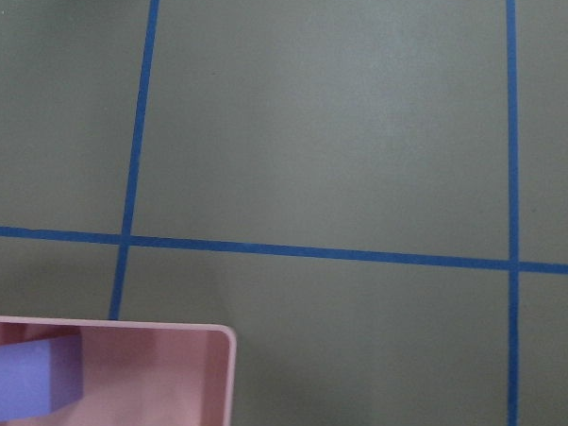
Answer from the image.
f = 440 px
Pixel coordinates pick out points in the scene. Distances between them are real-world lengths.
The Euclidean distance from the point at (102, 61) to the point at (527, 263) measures 49.7 cm.
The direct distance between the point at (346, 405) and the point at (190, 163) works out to 28.7 cm.
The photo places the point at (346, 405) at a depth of 41.7 cm.
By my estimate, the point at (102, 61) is 47.7 cm from the camera.
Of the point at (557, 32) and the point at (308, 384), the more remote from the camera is the point at (557, 32).
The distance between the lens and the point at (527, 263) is 44.0 cm.
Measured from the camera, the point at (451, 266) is 43.9 cm away.
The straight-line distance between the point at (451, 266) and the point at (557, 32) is 29.3 cm.
